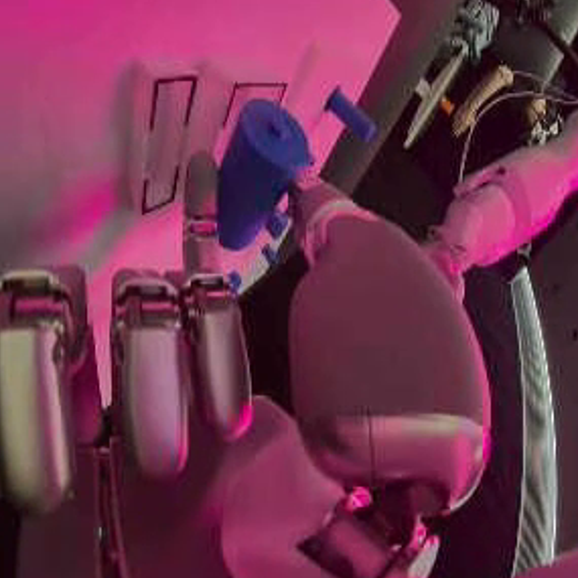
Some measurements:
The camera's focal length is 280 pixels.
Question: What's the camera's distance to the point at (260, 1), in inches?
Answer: roughly 3.8 in

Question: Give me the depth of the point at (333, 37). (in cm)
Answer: roughly 16.0 cm

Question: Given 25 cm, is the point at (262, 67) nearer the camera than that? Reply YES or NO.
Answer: YES

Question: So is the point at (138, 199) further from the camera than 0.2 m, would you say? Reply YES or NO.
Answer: NO

